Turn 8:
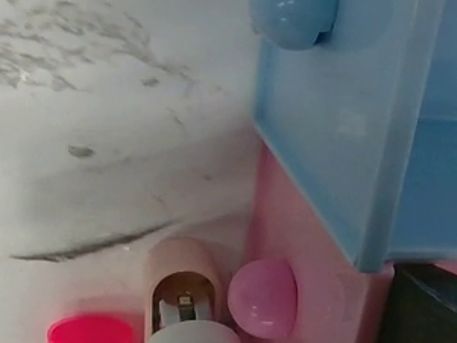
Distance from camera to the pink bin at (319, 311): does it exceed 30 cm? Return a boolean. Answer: false
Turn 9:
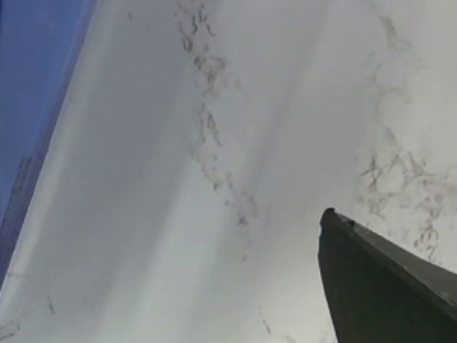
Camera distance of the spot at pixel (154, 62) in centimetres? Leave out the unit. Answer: 17.7
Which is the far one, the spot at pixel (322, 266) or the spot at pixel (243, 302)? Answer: spot at pixel (243, 302)
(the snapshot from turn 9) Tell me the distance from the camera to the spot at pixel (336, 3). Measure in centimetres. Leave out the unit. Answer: 18.1
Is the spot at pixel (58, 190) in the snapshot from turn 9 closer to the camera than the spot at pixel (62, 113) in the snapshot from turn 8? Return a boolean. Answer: false
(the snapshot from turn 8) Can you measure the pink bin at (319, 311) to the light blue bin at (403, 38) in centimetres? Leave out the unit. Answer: 6.4
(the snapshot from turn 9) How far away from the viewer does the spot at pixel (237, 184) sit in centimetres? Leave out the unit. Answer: 18.9
